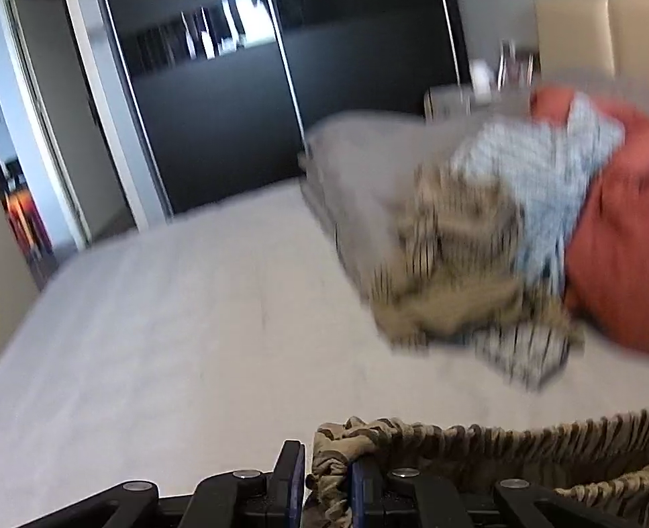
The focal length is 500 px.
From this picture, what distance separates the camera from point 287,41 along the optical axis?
2.395 metres

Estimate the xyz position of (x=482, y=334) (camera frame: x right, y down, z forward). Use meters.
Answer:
(0.225, 0.098, 0.687)

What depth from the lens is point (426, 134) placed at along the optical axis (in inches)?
51.34

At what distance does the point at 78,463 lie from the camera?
2.211ft

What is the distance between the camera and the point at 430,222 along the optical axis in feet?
2.571

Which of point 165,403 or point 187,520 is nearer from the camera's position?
point 187,520

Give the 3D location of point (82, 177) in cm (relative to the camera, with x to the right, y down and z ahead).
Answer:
(-191.5, -73.7, 363.7)

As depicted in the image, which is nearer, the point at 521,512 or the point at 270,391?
the point at 521,512

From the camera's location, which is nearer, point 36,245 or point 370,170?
point 370,170

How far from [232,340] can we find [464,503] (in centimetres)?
84.2

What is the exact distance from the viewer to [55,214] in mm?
3528

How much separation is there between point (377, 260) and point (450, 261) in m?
0.176

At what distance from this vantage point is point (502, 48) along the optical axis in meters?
2.156

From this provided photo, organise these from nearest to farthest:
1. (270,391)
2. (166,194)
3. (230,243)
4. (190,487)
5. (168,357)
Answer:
(190,487) → (270,391) → (168,357) → (230,243) → (166,194)

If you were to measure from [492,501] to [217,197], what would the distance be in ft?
8.738

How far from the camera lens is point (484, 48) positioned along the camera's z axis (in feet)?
7.637

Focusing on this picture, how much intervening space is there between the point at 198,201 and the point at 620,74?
2.094 metres

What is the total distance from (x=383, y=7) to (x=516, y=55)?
77.0 centimetres

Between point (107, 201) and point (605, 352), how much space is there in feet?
13.013

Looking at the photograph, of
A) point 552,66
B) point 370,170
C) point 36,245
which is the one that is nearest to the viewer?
point 370,170

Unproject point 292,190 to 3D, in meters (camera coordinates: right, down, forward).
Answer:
(-0.109, -0.251, 1.692)

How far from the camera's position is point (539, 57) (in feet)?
5.801

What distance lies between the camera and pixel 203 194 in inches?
103.69
